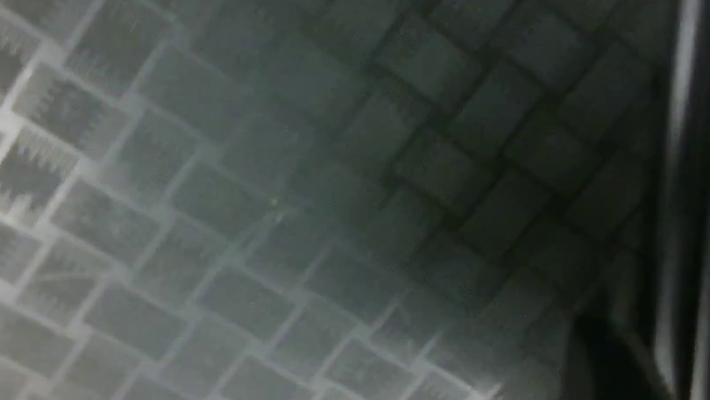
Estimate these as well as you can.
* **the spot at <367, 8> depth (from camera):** 105 millimetres
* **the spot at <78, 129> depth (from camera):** 109 millimetres
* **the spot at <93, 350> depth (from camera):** 121 millimetres
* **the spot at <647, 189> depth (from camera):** 119 millimetres
